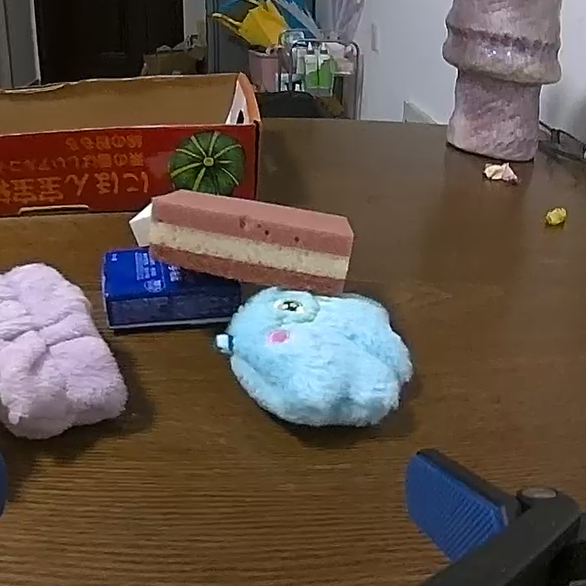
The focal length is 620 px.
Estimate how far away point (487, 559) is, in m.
0.07
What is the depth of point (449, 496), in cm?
11.3
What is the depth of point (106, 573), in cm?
20.9
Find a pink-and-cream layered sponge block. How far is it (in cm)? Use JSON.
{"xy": [259, 243], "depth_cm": 29.7}
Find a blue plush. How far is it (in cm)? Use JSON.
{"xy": [314, 359], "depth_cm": 26.0}
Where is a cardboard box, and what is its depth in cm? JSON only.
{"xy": [84, 146], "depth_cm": 45.7}
